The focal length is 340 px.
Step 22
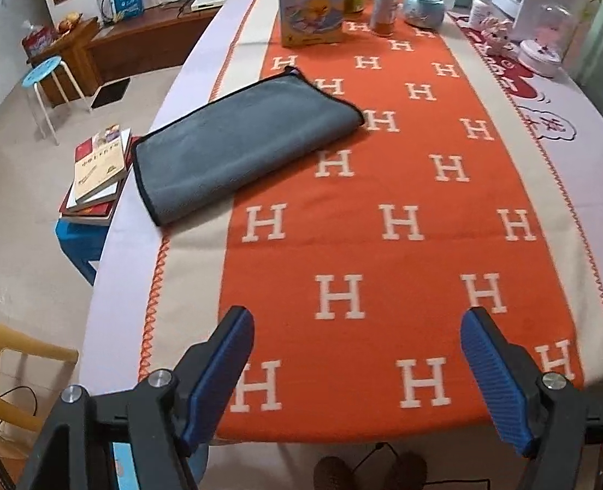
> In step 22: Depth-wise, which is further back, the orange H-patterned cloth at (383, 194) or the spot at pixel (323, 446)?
the spot at pixel (323, 446)
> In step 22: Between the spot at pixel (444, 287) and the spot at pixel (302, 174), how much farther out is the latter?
86 millimeters
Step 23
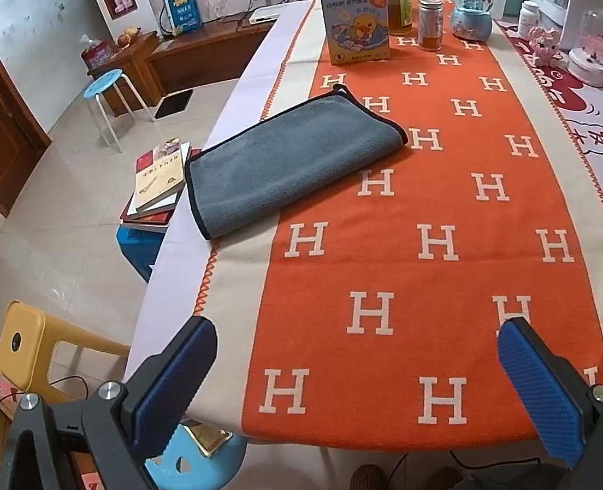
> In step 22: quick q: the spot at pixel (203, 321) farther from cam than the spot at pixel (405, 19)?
no
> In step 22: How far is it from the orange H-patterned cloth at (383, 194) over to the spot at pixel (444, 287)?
131 millimeters
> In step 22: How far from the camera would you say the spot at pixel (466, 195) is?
373 millimeters
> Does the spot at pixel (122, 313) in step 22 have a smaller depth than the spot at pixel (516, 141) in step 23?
yes
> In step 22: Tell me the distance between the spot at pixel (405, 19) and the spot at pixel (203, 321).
749 millimeters
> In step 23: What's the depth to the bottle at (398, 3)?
572 millimeters
